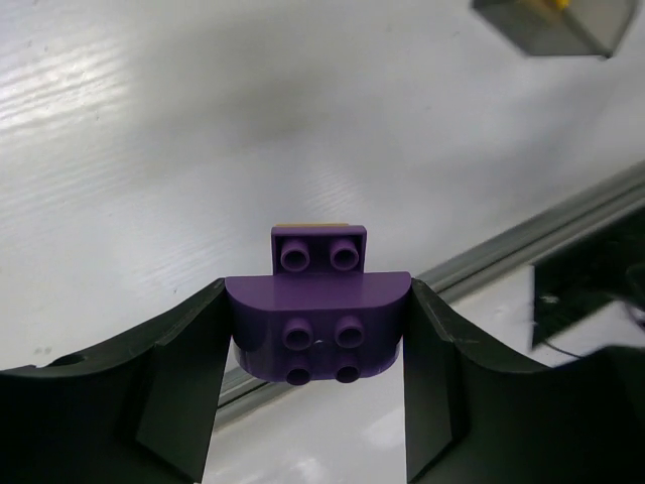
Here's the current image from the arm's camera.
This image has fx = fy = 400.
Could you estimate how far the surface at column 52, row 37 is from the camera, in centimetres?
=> ~19.7cm
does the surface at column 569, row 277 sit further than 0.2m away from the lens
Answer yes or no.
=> yes
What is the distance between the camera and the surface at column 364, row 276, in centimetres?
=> ~13.4cm
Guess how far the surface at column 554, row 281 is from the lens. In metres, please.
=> ~0.412m
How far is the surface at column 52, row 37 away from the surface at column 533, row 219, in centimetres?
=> ~39.1cm
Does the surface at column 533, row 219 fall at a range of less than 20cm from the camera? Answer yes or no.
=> no
